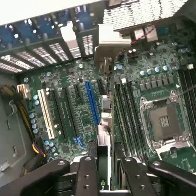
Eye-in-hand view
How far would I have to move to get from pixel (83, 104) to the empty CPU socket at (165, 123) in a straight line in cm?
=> That's roughly 14.9 centimeters.
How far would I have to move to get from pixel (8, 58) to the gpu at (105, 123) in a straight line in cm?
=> That's roughly 14.5 centimeters.
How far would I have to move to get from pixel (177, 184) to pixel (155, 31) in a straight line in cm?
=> That's roughly 23.5 centimeters.
